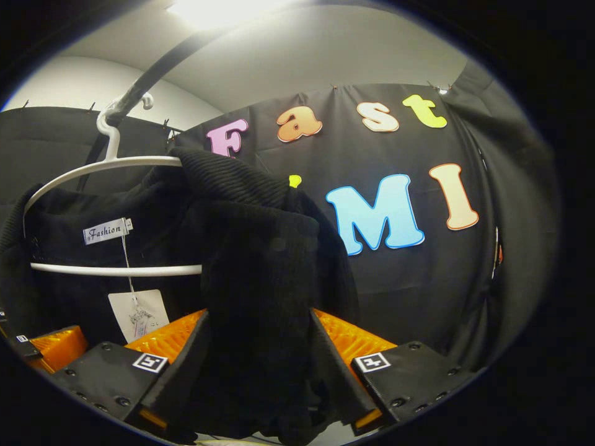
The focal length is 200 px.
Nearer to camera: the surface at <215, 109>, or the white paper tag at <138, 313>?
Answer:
That would be the white paper tag at <138, 313>.
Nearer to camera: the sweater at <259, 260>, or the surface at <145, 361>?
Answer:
That would be the surface at <145, 361>.
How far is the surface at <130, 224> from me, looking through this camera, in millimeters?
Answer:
I'd say 120 mm.
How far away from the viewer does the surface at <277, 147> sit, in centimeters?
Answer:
I'd say 90.1 cm.
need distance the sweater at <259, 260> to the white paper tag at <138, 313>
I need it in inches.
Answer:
Around 4.9 in, point to point.
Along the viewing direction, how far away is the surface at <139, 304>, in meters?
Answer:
Looks like 0.114 m.
